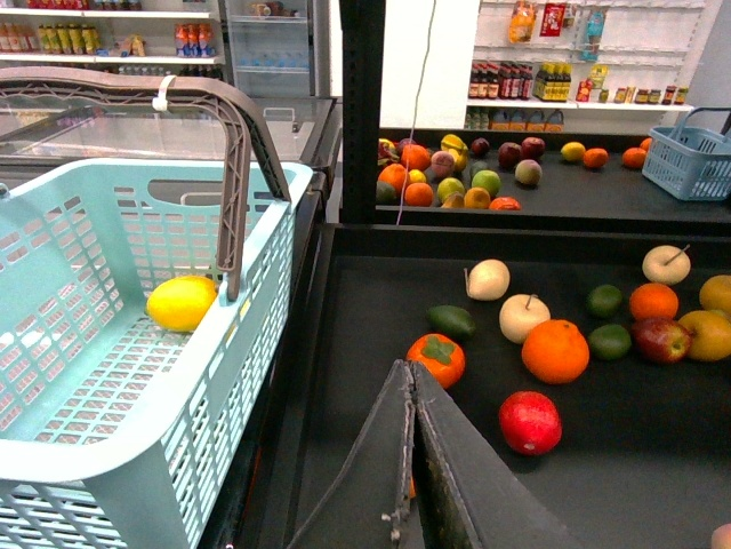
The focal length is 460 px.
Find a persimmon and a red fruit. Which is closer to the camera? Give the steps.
Persimmon: pixel (436, 358), depth ≈ 65.6 cm
Red fruit: pixel (530, 422), depth ≈ 56.3 cm
Depths: 56.3 < 65.6
Closer to the camera: red fruit
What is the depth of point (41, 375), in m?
0.431
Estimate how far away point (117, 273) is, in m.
0.543
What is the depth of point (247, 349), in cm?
36.4
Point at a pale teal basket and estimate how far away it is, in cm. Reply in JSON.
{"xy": [137, 458], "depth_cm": 18.1}
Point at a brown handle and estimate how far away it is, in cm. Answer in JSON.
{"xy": [234, 172], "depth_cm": 26.4}
